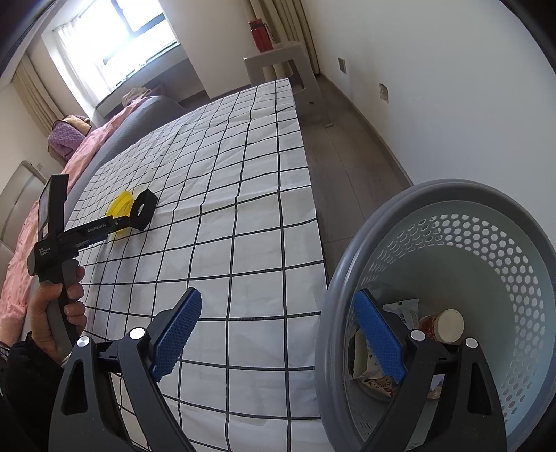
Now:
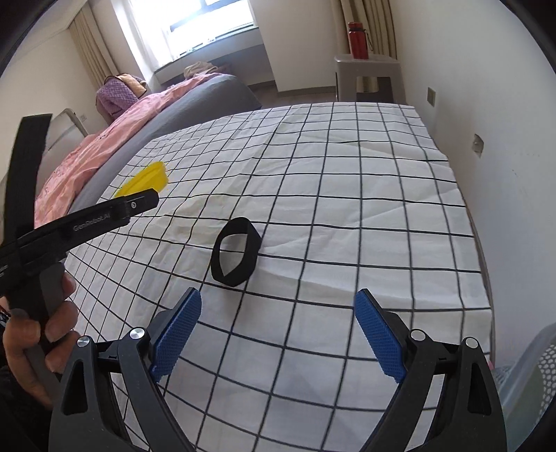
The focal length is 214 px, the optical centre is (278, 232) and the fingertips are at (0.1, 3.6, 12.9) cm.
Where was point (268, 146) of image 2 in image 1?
[171, 145]
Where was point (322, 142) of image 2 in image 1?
[204, 130]
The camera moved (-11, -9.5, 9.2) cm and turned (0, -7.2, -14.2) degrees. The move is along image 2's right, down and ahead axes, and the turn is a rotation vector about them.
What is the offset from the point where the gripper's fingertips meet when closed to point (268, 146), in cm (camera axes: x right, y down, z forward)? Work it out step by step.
In image 1: (171, 145)
Lens distortion: too large to triangulate
Estimated depth ~ 31.7 cm
Right of the camera ~ -1.6 cm
Down from the camera ~ -13.4 cm
Offset = (right, down, depth) - fingertips = (-1.6, -13.4, 31.7) - (0.1, 3.6, 12.9) = (-1.7, -17.0, 18.8) cm
If I closed now, would that point be between the fingertips? no
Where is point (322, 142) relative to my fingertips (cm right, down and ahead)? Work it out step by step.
In image 1: (204, 130)
Lens distortion: too large to triangulate
Estimated depth ~ 29.0 cm
Right of the camera ~ 6.5 cm
Down from the camera ~ -13.1 cm
Offset = (right, down, depth) - fingertips = (6.5, -13.1, 29.0) - (0.1, 3.6, 12.9) = (6.4, -16.7, 16.1) cm
If I closed now, would that point be between the fingertips? no
